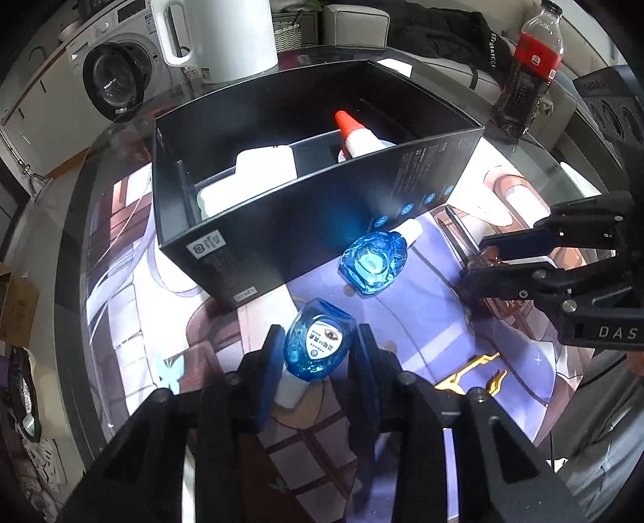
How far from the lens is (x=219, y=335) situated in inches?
5.05

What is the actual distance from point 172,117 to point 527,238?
9.43 inches

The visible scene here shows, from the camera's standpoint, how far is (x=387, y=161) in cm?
9.5

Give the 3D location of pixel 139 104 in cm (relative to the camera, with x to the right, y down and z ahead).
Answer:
(-36.0, -32.4, 31.0)

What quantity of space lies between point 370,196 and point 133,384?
179 millimetres

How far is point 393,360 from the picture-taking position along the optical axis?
0.091 m

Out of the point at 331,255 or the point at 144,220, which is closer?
the point at 331,255

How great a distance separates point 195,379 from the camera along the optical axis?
117mm

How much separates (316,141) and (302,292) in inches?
5.34

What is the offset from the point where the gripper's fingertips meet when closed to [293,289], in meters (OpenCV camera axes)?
(-0.015, -0.022, 0.011)

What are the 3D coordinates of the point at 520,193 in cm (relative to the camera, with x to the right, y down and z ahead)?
(20.3, -7.6, 18.2)

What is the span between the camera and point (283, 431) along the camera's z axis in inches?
4.17

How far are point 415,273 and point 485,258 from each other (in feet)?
0.158

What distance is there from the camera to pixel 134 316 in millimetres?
131

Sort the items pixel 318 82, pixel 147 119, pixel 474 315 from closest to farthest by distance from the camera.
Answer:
pixel 474 315, pixel 318 82, pixel 147 119

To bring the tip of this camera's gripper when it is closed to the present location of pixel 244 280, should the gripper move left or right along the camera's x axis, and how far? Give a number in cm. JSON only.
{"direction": "left", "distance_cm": 3.7}

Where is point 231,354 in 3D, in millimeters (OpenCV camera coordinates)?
(-49, 48, 124)

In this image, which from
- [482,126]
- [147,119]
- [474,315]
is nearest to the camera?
[482,126]

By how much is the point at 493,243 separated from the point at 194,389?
204 mm

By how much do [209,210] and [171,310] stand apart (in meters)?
0.068

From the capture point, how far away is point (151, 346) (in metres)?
0.123

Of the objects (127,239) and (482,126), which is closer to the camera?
(482,126)

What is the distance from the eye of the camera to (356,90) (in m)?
0.175

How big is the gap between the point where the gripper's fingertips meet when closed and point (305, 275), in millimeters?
34

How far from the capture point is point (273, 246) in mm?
106

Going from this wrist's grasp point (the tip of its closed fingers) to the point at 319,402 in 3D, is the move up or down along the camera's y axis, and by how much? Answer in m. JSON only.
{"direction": "down", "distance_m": 0.034}
